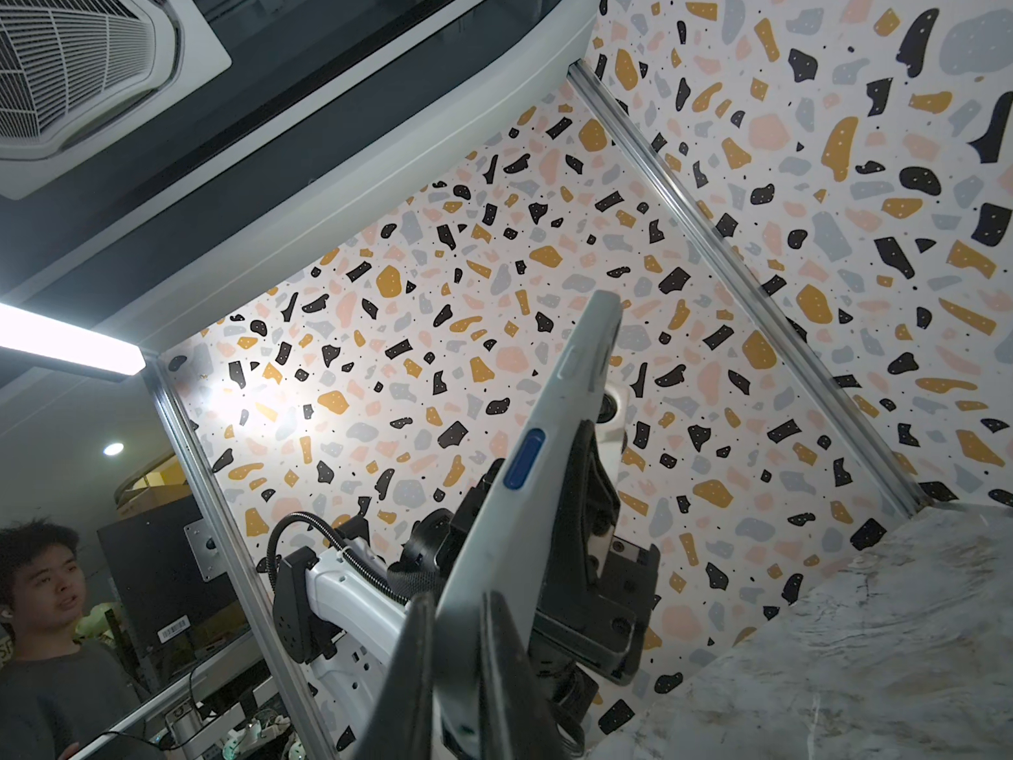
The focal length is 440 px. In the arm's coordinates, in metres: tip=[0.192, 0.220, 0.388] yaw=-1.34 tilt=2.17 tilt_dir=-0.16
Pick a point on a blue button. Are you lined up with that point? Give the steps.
Blue button: pixel (516, 475)
Where the gripper would land if lowered vertically: (460, 617)
Error right in the image ~ 0.027 m
Error up in the image ~ 0.013 m
Image right, in the arm's axes = (cos(yaw), sin(yaw)) = (cos(-1.34), sin(-1.34)) = (0.229, -0.973)
Image up, in the arm's axes = (-sin(yaw), cos(yaw)) = (0.973, 0.229)
Move = error right * image right + error up * image up = 0.027 * (0.229, -0.973) + 0.013 * (0.973, 0.229) = (0.019, -0.023) m
New position = tip + move = (0.192, 0.220) + (0.019, -0.023) = (0.211, 0.197) m
Distance to move = sqrt(0.019**2 + (-0.023)**2) = 0.030 m
Lined up (within 0.02 m)? 0.030 >= 0.02, so no
